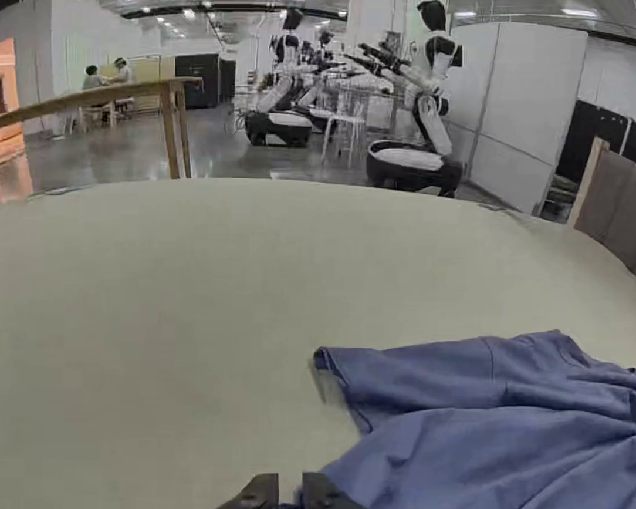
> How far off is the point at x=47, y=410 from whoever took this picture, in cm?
21.9 centimeters.
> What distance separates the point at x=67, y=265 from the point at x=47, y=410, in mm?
300 millimeters.
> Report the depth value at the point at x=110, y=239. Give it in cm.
52.7 centimeters.
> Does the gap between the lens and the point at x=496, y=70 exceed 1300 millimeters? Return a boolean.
True
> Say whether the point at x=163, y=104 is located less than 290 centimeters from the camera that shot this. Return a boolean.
True
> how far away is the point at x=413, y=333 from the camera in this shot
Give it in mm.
391 millimeters.
